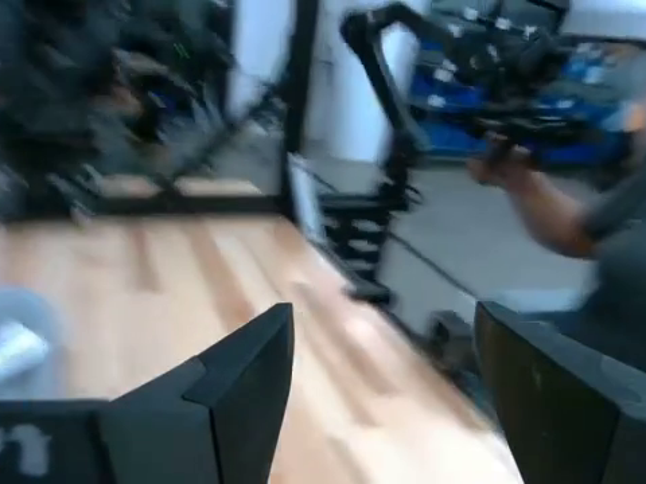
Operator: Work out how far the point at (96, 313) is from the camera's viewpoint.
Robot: Roughly 44.8cm from the viewpoint.
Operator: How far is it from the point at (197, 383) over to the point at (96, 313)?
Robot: Around 43.8cm, point to point.
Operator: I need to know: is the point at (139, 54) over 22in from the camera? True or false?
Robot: false
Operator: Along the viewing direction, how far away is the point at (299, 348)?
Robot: I'd estimate 44.3cm.
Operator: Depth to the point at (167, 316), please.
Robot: Estimated at 46.3cm.
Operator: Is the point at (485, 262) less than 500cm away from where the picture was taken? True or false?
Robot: true
